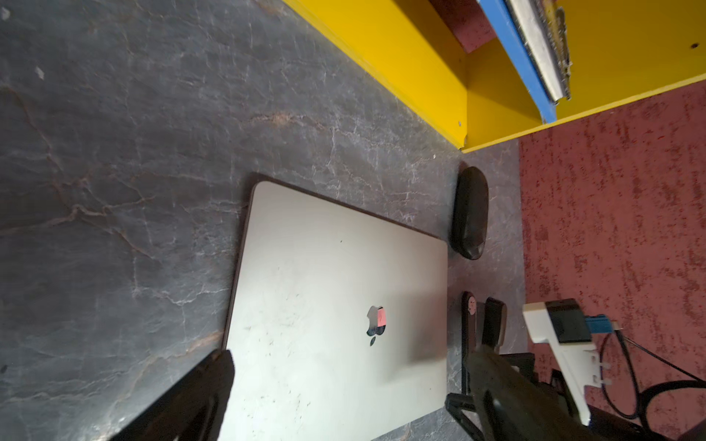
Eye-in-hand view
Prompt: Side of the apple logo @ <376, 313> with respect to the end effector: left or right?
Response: Right

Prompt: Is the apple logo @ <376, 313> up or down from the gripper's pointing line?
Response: Down

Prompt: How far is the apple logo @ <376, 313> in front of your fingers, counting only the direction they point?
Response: 0.139 m

